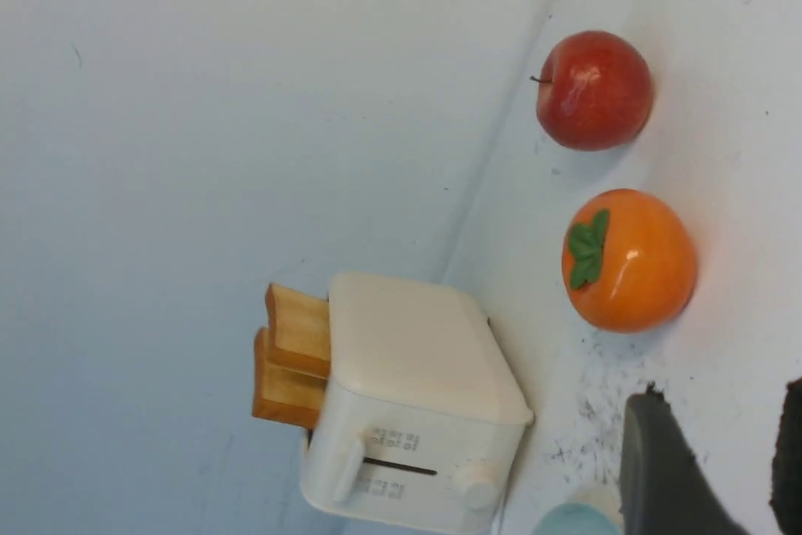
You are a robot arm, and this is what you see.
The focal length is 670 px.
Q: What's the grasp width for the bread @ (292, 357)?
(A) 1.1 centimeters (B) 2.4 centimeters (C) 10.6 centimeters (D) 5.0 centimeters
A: D
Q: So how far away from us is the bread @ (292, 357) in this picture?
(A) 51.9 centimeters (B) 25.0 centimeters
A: A
